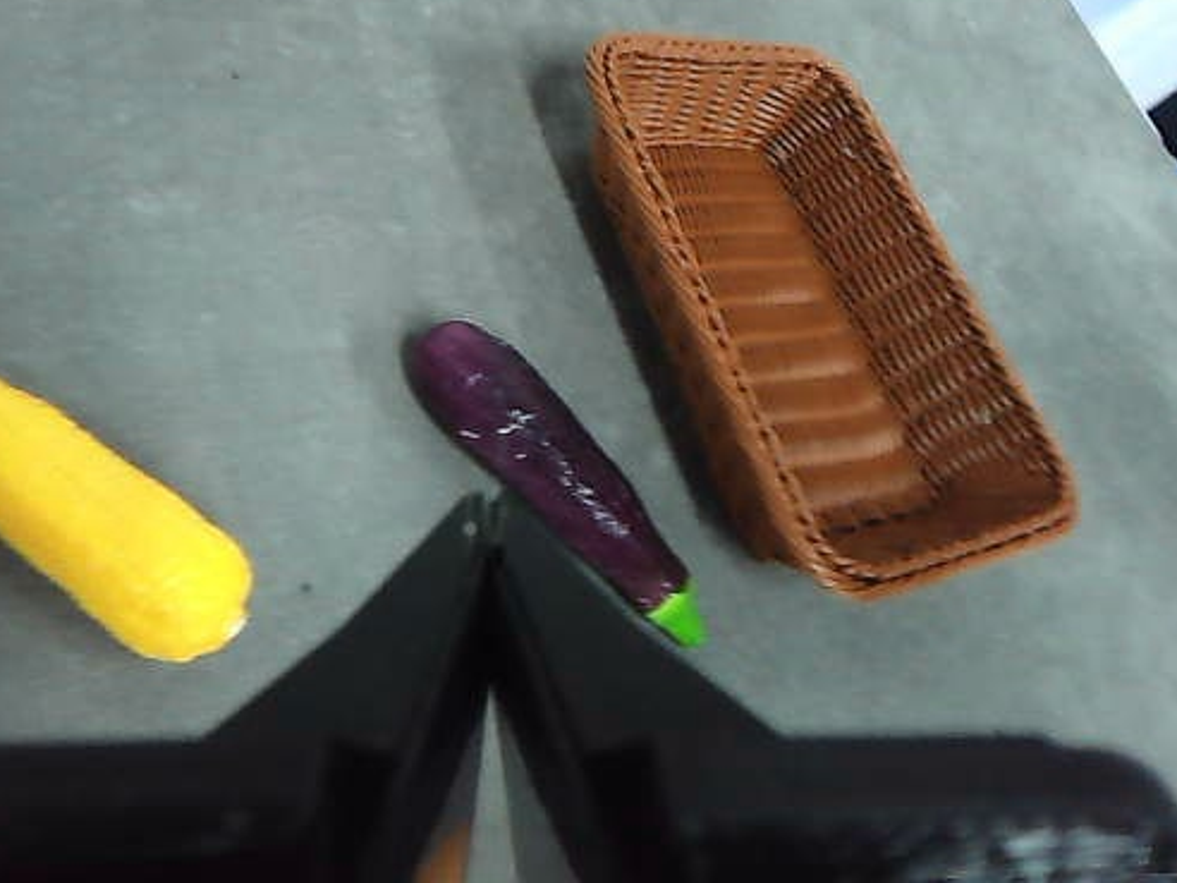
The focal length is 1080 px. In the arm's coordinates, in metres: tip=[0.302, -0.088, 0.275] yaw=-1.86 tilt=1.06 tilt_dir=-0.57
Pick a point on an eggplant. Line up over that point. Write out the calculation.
Eggplant: at (486, 398)
Where the gripper would land: (100, 874)
Offset right in the picture ~ 0.107 m
Offset up in the picture ~ 0.171 m
Picture right, in the arm's axes = (cos(yaw), sin(yaw)) = (cos(-1.86), sin(-1.86)) = (-0.285, -0.958)
Picture up, in the arm's axes = (-sin(yaw), cos(yaw)) = (0.958, -0.285)
Move = offset right * picture right + offset up * picture up = 0.107 * (-0.285, -0.958) + 0.171 * (0.958, -0.285) = (0.133, -0.151) m
Goal = tip + move = (0.302, -0.088) + (0.133, -0.151) = (0.435, -0.239) m
Distance to move = sqrt(0.133**2 + (-0.151)**2) = 0.201 m
Lined up to begin with (within 0.02 m)? 0.201 >= 0.02, so no
